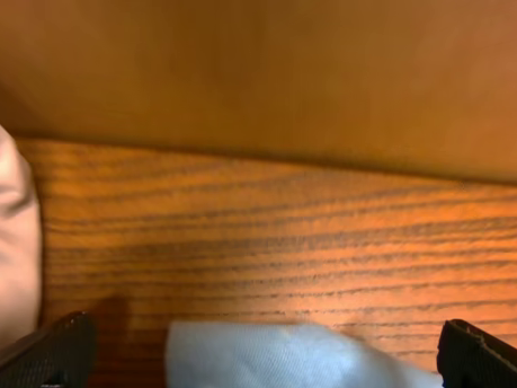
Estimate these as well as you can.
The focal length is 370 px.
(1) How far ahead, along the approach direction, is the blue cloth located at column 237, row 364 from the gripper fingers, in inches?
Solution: 0.8
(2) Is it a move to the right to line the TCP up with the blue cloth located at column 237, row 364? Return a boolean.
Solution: False
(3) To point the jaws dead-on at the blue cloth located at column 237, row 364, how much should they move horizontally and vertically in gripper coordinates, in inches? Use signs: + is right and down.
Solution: -0.4, 1.4
